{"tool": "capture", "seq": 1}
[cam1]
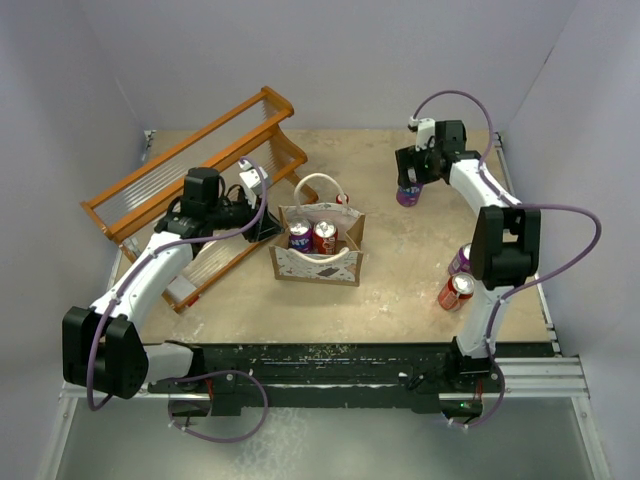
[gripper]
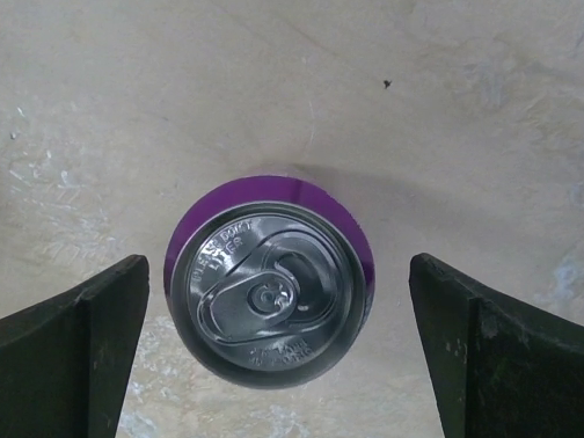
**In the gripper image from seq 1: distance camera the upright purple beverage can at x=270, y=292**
About 125 mm.

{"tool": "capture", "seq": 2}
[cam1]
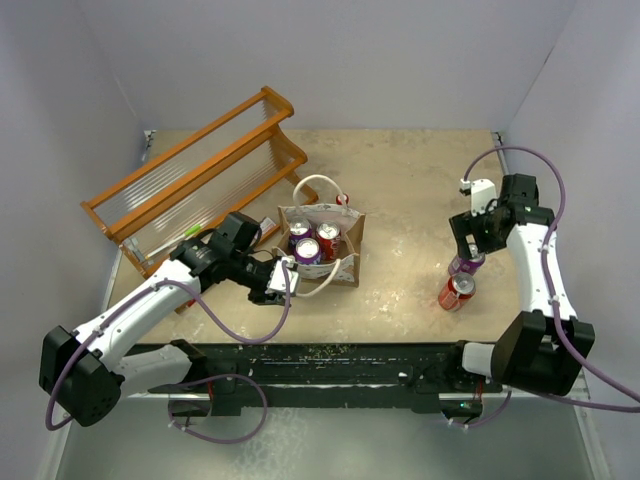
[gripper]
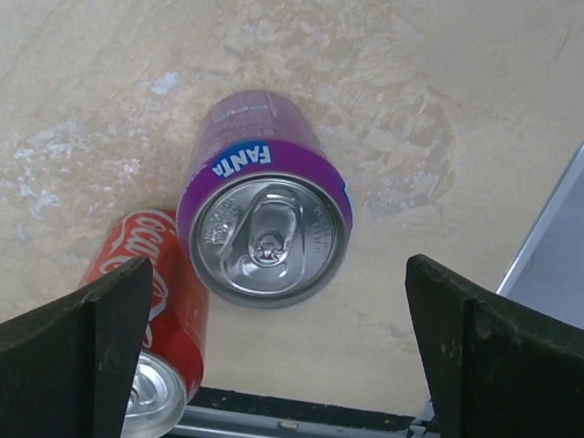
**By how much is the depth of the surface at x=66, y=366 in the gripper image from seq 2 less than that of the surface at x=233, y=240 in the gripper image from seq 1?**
36 mm.

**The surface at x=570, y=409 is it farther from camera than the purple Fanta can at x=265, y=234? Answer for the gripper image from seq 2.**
Nope.

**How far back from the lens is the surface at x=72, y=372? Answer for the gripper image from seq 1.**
About 95 mm.

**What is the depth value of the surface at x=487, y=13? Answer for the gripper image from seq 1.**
About 223 mm.

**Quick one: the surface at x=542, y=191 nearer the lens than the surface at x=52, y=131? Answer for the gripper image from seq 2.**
Nope.

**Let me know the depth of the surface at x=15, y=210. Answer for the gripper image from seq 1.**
About 235 mm.

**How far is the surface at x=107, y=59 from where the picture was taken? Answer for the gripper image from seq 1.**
About 224 mm.

